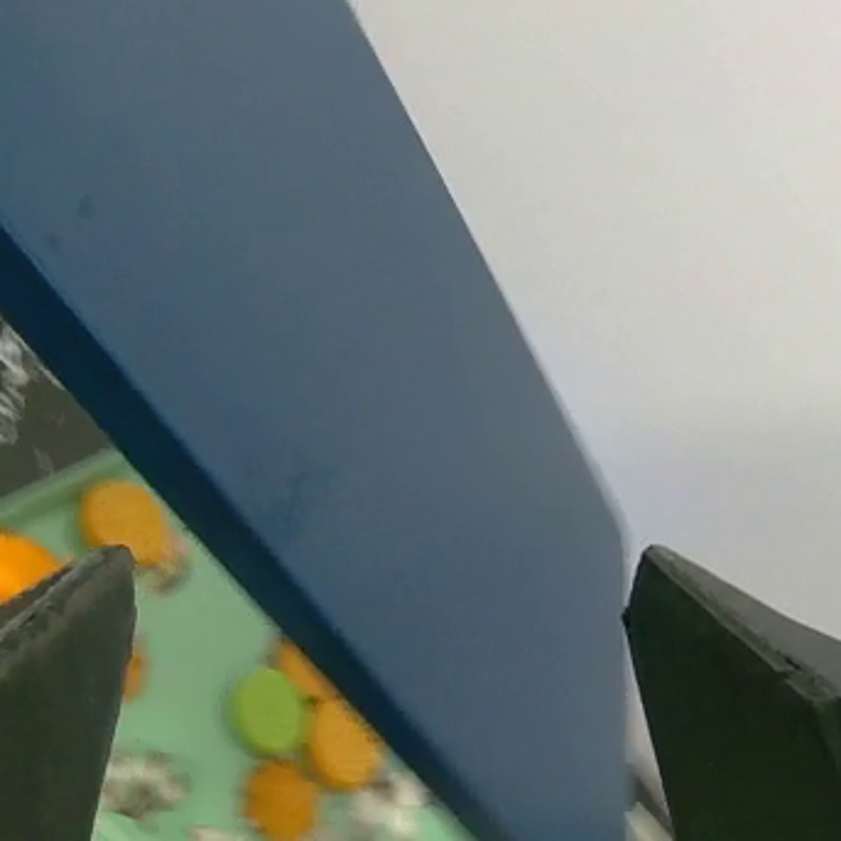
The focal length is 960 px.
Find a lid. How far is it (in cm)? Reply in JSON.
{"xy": [111, 74], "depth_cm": 19.6}
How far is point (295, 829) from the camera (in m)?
0.463
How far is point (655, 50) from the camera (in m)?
0.561
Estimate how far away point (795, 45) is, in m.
0.533
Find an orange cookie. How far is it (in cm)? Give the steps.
Position in the image: (280, 795)
Edges: (251, 772), (309, 830)
Apparent size = √((309 − 251)² + (830 − 772)²) = 82 px
Physical size ≈ 4.0 cm
Distance = focal length × physical size / apparent size = 960 × 4.0 / 82 = 46.8 cm
